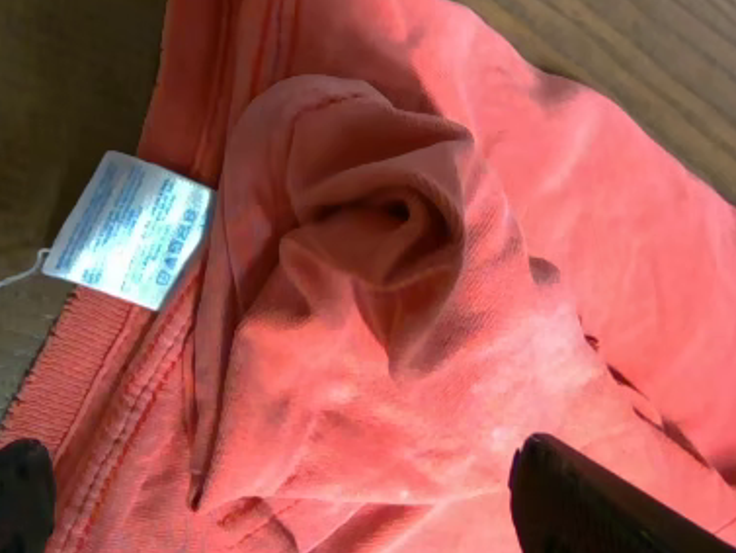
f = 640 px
the fabric at (477, 282) in-plane fingertip correction: Right by 0.044 metres, up by 0.003 metres.
gripper translation to the white label at (133, 231): Left by 0.034 metres, up by 0.011 metres, forward by 0.062 metres.
remaining end effector advance to the fabric at (477, 282): 0.053 metres.
